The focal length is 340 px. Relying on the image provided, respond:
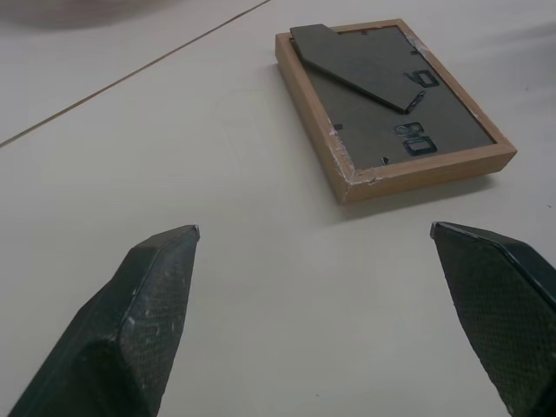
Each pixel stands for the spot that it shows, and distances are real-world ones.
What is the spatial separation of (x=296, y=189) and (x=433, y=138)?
87 millimetres

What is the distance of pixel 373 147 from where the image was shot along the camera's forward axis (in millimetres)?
195

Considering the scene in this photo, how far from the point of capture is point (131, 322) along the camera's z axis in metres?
0.059

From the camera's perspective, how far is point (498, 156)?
195mm

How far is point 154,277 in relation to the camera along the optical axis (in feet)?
0.225

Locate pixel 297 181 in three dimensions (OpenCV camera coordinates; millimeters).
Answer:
(11, -17, 202)

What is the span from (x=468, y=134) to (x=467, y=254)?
0.496 feet

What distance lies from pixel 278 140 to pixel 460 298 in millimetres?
157

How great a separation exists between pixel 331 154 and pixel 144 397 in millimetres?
155

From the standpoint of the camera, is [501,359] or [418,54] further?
[418,54]

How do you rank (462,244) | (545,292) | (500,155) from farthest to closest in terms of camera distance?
1. (500,155)
2. (462,244)
3. (545,292)

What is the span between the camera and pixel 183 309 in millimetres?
86

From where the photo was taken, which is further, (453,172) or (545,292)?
(453,172)

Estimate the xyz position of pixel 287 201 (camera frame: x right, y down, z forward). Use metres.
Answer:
(0.005, -0.004, 0.193)

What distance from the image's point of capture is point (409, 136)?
202mm

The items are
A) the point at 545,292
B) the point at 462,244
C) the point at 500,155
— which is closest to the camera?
the point at 545,292

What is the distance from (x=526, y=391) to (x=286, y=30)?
0.961 feet

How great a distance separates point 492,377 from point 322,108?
6.66 inches

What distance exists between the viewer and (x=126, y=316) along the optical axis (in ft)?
0.192

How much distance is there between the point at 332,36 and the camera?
0.820 ft

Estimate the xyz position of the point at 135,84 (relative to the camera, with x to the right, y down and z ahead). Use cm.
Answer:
(-9.9, -8.7, 23.6)

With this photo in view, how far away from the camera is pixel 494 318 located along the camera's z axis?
0.074m

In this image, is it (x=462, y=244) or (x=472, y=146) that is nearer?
(x=462, y=244)
